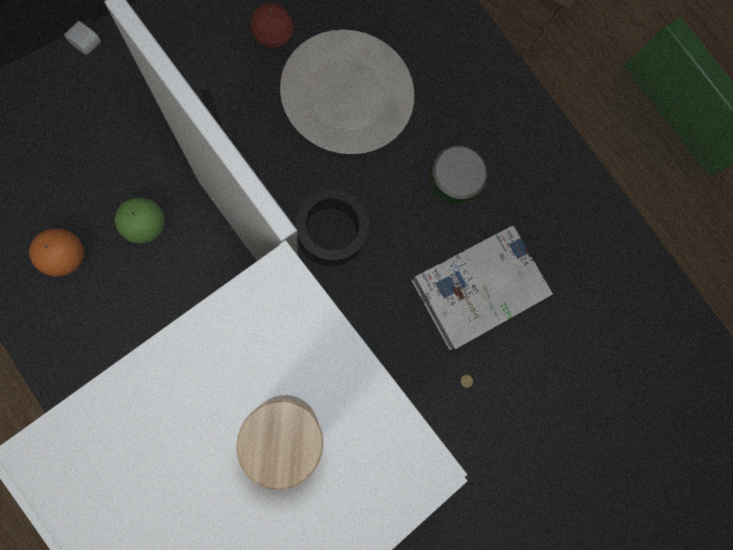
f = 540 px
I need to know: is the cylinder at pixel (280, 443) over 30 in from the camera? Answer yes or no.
no
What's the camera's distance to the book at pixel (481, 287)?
about 30.9 in
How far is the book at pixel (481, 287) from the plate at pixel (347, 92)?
about 14.5 in
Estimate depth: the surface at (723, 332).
about 33.6 in
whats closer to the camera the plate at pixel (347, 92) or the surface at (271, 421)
the surface at (271, 421)
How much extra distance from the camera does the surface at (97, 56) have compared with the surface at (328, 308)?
about 16.7 in
